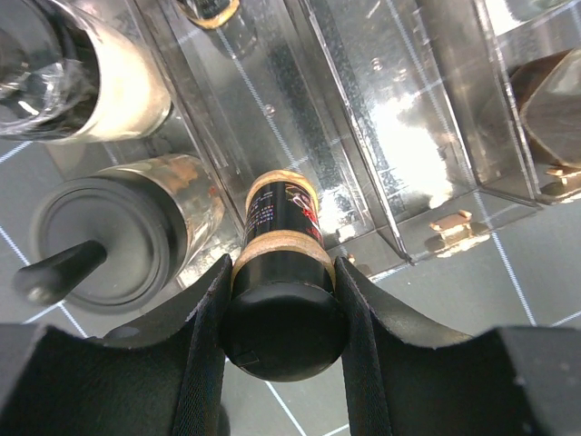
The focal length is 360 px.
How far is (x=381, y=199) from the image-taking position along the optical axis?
20.1 centimetres

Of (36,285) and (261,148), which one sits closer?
(36,285)

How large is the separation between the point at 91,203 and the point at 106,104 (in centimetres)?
5.0

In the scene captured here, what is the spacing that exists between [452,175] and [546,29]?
10.9 centimetres

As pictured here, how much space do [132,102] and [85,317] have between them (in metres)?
0.187

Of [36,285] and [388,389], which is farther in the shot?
[36,285]

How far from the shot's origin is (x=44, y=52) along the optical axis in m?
0.129

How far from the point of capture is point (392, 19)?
0.754 feet

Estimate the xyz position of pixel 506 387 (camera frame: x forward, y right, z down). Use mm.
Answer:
(37, 22, 18)

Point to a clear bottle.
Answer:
(73, 64)

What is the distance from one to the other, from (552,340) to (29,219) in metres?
0.315

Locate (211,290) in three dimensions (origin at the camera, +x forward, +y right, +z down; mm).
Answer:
(104, -23, 21)

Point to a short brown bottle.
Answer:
(280, 227)

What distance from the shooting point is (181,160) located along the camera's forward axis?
8.70 inches

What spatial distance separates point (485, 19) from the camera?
18.2 centimetres

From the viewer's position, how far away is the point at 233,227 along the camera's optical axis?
262 mm

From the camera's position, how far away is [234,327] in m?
0.108

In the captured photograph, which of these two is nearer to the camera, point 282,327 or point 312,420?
point 282,327

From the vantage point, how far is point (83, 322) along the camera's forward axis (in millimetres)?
281
